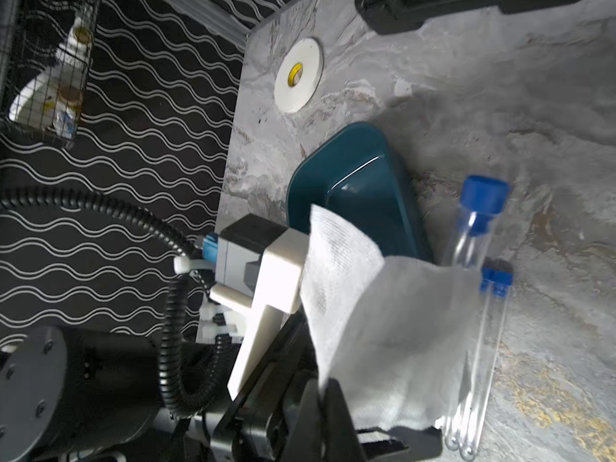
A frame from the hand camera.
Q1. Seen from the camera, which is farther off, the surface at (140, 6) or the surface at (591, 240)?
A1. The surface at (140, 6), it's more distant.

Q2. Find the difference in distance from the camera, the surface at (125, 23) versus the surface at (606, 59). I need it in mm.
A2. Depth difference is 411 millimeters.

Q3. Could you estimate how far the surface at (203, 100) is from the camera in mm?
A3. Its depth is about 742 millimeters.

